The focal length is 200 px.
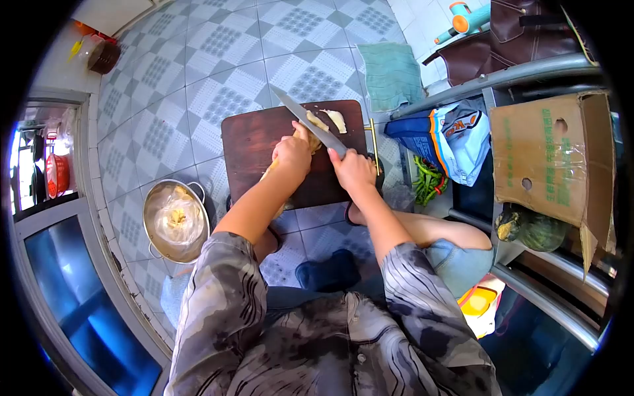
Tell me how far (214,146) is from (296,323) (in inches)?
23.07

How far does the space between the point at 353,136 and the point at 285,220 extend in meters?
0.36

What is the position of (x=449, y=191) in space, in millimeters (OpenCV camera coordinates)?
(481, -47, 646)

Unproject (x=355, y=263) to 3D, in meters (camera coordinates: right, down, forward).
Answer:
(0.130, 0.223, 0.737)

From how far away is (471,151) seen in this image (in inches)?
14.35

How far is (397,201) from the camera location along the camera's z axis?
2.113 ft

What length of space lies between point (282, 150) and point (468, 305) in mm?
628

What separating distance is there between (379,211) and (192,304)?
33.3 cm

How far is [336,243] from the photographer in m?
0.70

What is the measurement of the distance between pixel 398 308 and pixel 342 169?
29.9 centimetres

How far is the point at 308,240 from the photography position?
695mm

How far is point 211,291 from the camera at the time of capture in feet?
0.62

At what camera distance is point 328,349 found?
0.675ft

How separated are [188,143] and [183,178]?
0.12 metres

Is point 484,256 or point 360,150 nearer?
point 484,256

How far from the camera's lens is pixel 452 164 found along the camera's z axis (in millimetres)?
398

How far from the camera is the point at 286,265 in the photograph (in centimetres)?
70.4

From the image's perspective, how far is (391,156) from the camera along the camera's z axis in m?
0.67

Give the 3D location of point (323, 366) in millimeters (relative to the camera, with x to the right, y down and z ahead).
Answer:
(4, 186, 177)
